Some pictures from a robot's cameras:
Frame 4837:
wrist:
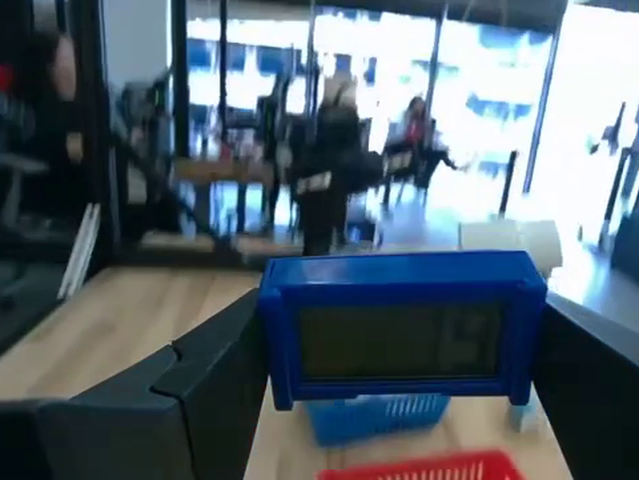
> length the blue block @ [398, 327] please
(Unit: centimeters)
5.8
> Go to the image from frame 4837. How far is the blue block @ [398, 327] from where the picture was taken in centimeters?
9.5
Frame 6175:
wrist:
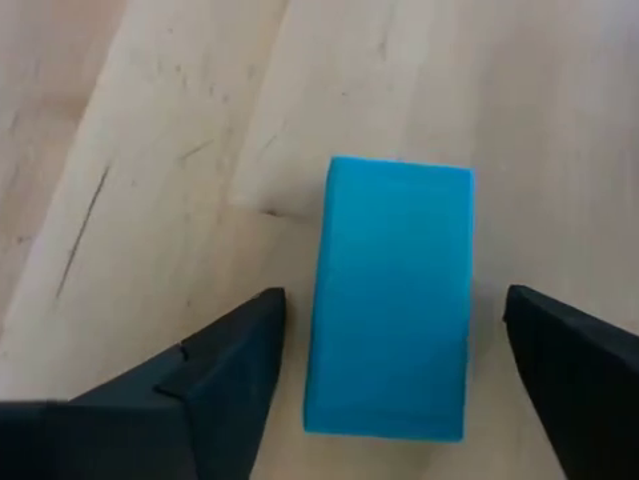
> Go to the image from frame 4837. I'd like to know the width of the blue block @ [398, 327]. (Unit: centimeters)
3.2
